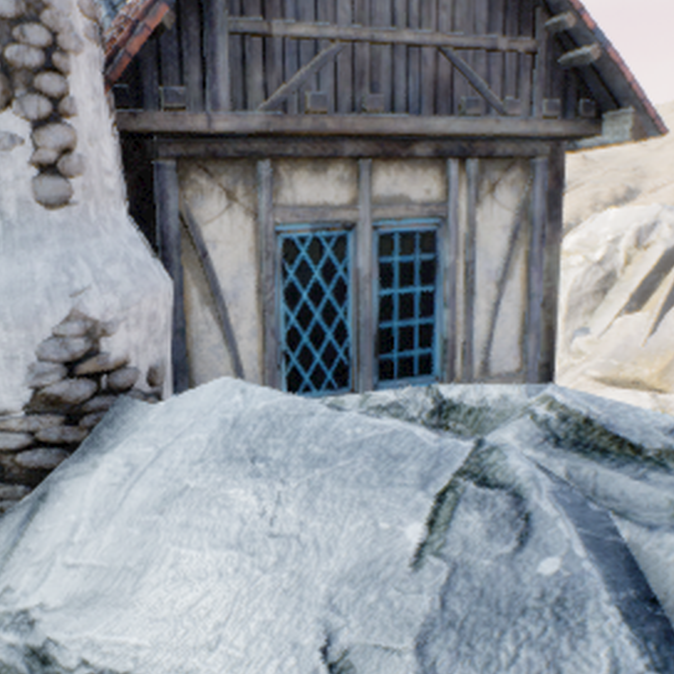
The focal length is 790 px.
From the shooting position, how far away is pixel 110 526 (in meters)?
3.46

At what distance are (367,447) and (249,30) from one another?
10.9ft

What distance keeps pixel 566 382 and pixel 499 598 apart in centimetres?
3058

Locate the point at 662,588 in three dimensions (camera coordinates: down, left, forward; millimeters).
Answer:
(820, -1005, 2739)

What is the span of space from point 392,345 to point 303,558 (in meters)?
3.78

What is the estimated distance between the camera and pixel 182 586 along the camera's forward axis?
3.07m

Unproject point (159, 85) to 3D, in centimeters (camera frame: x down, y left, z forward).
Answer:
(-156, 115, 511)

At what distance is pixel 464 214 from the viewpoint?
22.8ft

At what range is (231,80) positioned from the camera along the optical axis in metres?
5.42

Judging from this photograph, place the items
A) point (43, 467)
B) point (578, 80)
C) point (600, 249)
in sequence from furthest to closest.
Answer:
point (600, 249) > point (578, 80) > point (43, 467)

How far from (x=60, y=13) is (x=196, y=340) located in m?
2.22

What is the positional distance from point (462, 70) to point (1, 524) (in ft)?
15.6

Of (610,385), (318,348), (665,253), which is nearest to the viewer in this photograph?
(318,348)

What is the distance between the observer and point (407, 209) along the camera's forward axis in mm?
6552

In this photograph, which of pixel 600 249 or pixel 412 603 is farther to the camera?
pixel 600 249

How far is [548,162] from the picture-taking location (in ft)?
24.5

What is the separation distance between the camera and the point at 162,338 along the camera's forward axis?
4.68 m

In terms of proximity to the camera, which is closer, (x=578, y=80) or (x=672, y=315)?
(x=578, y=80)

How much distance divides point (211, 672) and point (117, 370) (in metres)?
2.04

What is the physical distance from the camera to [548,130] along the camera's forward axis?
23.3 ft

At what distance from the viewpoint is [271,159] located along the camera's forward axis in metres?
5.83

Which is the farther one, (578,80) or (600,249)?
(600,249)

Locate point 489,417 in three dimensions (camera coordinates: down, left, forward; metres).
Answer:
(0.41, -0.69, 4.07)
